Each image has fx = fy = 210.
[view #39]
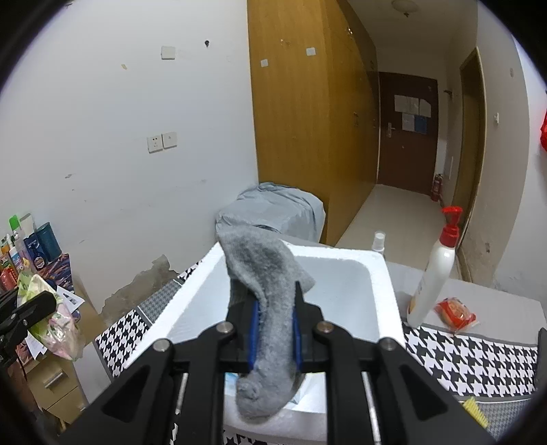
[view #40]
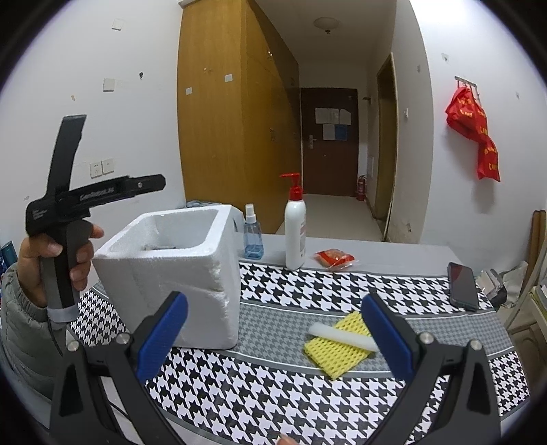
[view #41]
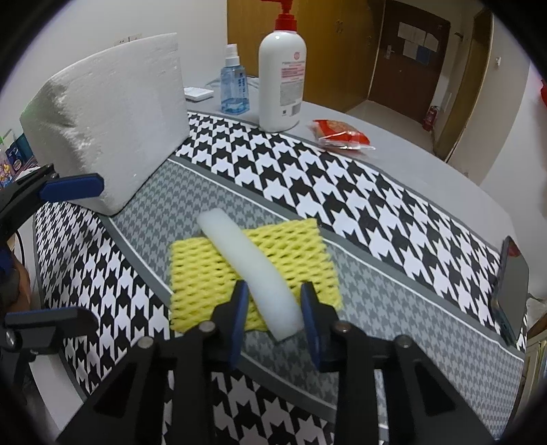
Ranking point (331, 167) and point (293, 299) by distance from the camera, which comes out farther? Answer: point (331, 167)
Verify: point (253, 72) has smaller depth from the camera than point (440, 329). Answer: No
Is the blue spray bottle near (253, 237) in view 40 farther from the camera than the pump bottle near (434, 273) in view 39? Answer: Yes
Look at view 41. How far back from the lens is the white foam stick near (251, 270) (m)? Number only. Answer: 0.124
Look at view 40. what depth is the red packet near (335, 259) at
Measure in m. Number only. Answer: 0.438
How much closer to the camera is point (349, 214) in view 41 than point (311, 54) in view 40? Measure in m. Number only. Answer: 2.349
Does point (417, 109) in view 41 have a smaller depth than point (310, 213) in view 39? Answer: No
